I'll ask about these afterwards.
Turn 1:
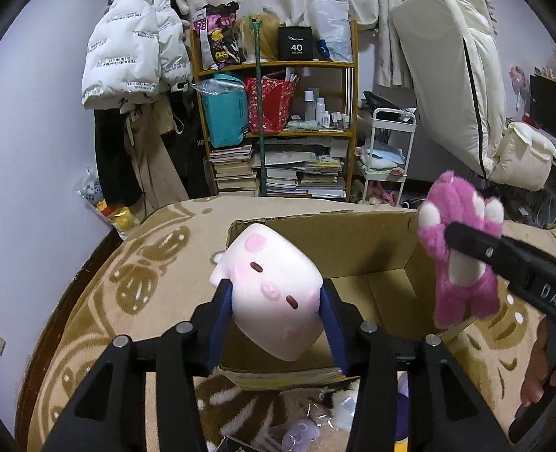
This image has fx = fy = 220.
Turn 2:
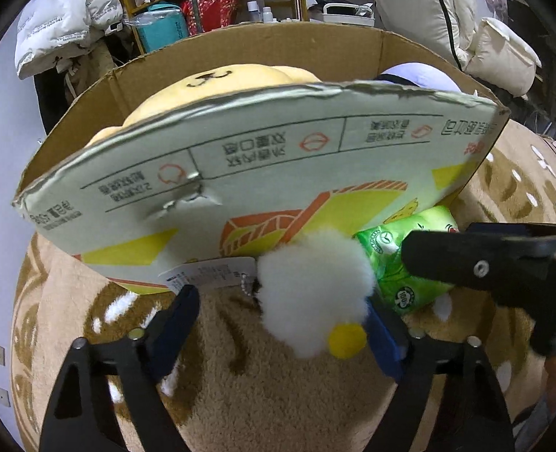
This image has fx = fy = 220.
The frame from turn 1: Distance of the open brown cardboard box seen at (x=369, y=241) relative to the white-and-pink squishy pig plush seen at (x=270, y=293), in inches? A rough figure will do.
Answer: 7 inches
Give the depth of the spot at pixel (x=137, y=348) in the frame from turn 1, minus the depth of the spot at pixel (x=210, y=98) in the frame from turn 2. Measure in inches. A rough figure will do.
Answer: 1 inch
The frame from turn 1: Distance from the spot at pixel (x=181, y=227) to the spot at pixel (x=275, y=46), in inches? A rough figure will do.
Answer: 33 inches
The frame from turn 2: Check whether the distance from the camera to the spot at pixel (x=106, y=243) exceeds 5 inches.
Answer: no
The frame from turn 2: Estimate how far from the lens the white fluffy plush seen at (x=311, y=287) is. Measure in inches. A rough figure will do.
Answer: 3 inches
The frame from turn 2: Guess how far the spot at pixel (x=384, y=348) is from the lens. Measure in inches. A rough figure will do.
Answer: 3 inches
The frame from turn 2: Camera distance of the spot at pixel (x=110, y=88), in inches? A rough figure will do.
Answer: 4 inches
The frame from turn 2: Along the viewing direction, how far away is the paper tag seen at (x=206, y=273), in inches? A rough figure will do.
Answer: 4 inches
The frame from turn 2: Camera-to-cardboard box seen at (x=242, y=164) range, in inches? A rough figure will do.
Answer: 2 inches
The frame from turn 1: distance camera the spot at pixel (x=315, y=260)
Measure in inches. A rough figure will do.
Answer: 10 inches
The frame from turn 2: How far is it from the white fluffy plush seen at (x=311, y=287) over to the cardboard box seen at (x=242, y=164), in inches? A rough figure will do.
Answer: 2 inches
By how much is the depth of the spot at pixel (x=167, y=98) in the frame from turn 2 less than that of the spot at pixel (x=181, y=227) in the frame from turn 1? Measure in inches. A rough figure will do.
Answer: 14 inches
